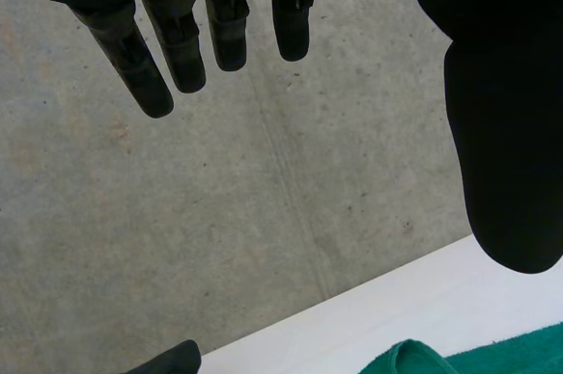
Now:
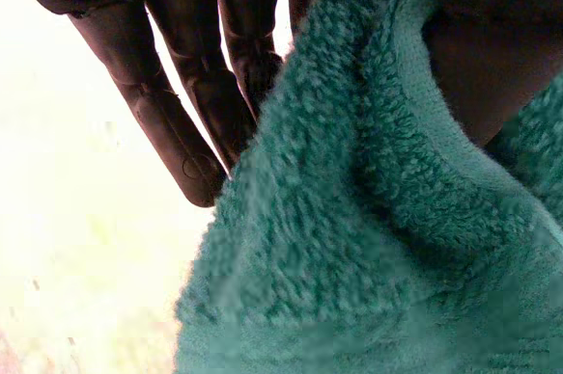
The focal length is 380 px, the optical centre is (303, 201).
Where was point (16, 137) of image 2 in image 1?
out of view
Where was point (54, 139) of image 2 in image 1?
out of view
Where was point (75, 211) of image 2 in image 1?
out of view
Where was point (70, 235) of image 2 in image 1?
out of view
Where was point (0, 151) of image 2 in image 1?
out of view
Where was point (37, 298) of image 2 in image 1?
out of view
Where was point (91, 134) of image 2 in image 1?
out of view
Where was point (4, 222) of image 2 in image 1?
out of view
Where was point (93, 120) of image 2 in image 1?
out of view
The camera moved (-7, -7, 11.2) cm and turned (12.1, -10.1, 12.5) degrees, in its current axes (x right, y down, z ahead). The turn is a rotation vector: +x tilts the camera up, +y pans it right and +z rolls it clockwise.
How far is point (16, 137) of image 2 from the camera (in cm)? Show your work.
Same point in image 1: out of view, so can't triangulate
Estimated depth ≈ 53.7 cm
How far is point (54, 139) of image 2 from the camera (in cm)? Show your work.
Same point in image 1: out of view, so can't triangulate
Estimated depth ≈ 54.2 cm
